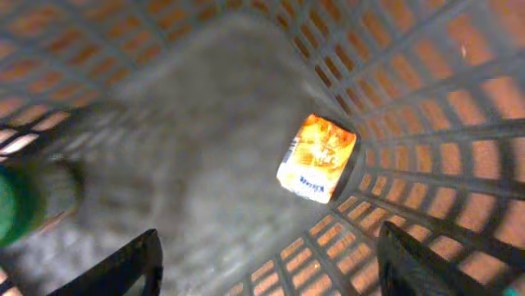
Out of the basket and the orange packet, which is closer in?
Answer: basket
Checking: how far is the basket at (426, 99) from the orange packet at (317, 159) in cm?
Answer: 11.2
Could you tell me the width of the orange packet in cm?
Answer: 5.6
